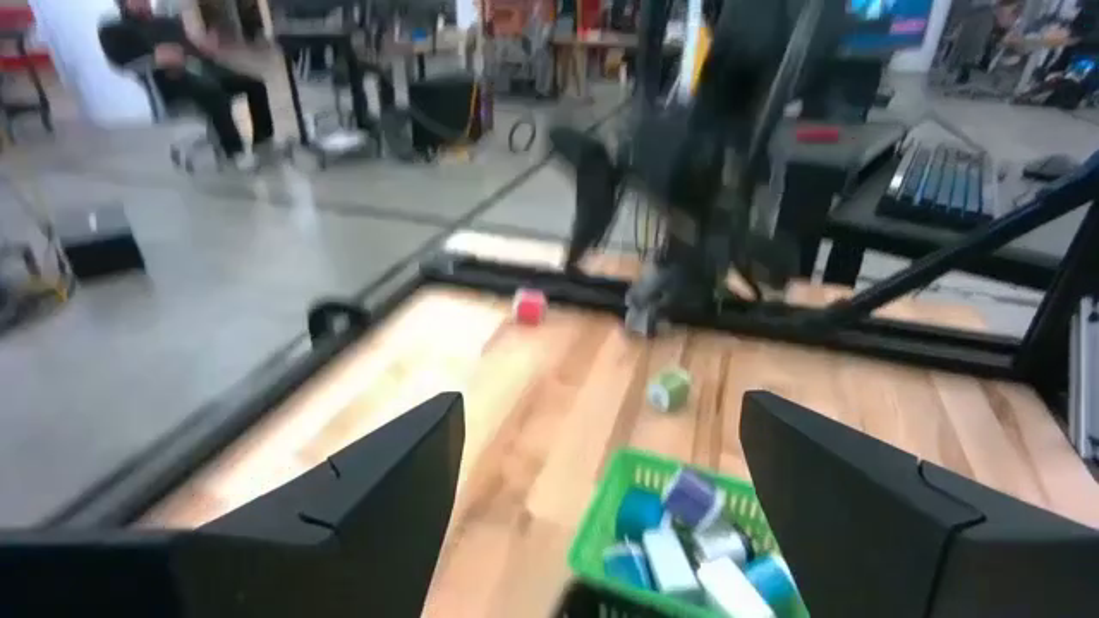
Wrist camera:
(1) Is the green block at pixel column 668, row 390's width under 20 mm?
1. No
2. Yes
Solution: 1
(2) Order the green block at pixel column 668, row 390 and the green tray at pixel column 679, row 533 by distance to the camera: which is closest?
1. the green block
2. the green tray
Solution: 2
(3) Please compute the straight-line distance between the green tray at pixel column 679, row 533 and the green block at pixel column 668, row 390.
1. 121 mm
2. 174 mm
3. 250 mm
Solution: 2
